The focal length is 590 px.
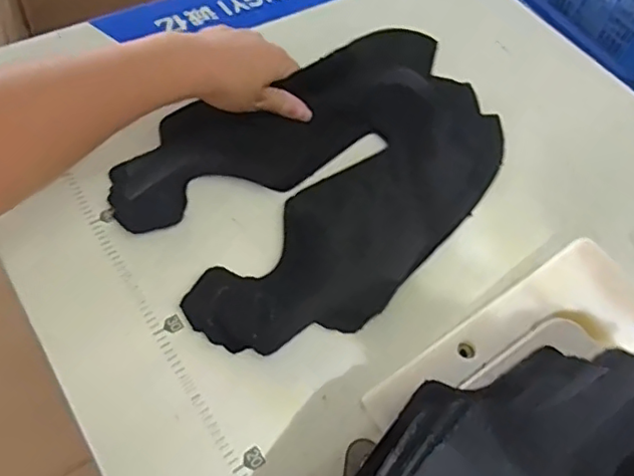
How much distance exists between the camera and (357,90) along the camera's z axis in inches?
19.76

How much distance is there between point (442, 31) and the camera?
57.1cm

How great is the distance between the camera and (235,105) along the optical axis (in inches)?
17.18

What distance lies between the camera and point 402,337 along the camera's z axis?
0.39 m

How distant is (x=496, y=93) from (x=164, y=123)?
0.29 meters

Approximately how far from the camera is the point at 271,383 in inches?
14.55

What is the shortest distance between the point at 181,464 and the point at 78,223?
18.3 cm

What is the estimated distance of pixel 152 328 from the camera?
378 mm

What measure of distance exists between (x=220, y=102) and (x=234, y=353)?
17.7cm

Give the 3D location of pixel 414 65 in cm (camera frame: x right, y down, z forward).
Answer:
(8.5, -14.9, 51.6)

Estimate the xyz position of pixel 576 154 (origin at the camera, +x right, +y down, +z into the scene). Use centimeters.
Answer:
(21.8, -7.0, 49.9)

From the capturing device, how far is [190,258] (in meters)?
0.41

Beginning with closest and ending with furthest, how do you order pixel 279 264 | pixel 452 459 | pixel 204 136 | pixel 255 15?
pixel 452 459 < pixel 279 264 < pixel 204 136 < pixel 255 15

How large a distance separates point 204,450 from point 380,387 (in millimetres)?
113

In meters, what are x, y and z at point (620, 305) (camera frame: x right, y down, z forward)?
(0.200, 0.045, 0.391)

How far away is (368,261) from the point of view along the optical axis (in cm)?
41.6

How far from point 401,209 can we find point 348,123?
97 millimetres

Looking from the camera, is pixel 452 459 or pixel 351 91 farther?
pixel 351 91

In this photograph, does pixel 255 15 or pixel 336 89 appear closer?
pixel 336 89

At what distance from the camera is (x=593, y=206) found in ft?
1.55

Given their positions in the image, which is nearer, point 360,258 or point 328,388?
point 328,388

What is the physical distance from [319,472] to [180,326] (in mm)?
126

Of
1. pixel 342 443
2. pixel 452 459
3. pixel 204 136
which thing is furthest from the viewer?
pixel 204 136
